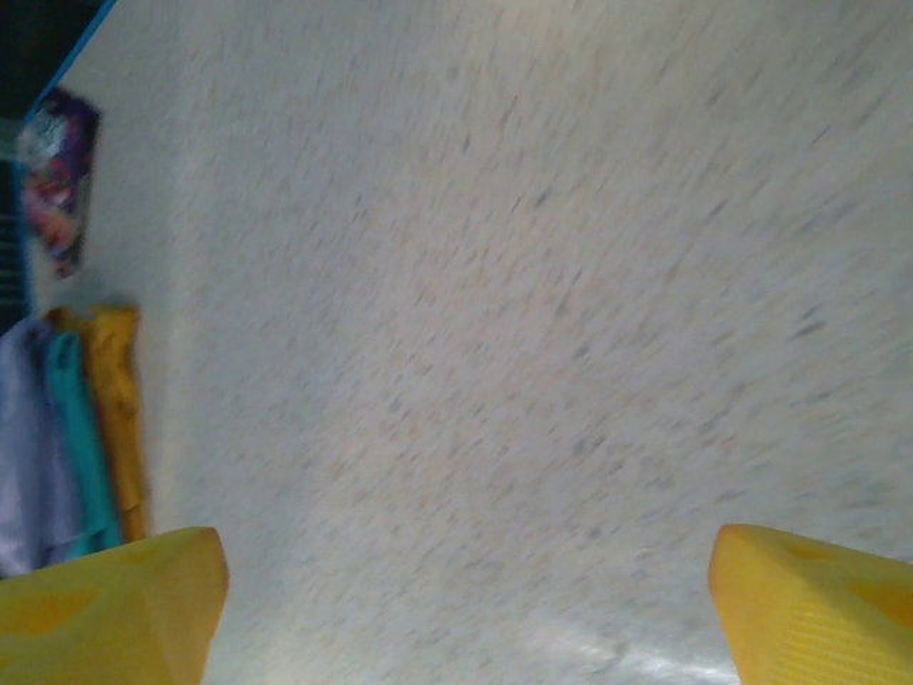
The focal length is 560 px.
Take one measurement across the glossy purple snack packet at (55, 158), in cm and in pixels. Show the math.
Real size ≈ 15.3 cm
Edges: (44, 245), (64, 91)
Size in the image = √((64 - 44)² + (245 - 91)²) = 155 px
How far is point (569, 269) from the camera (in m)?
0.21
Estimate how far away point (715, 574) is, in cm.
9.3
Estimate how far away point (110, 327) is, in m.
0.46
